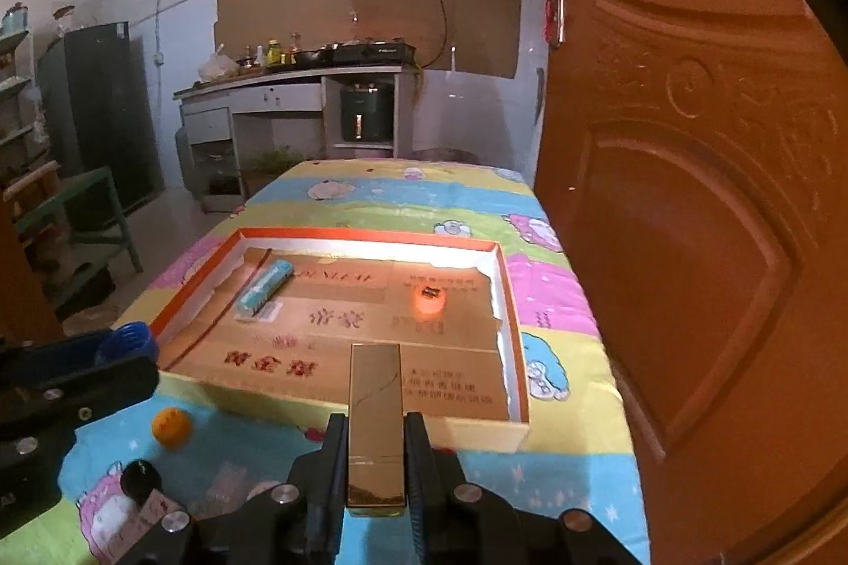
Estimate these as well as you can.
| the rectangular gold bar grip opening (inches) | 0.7 |
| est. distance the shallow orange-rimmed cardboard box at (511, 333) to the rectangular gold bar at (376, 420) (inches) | 7.4 |
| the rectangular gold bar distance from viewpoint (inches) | 4.5 |
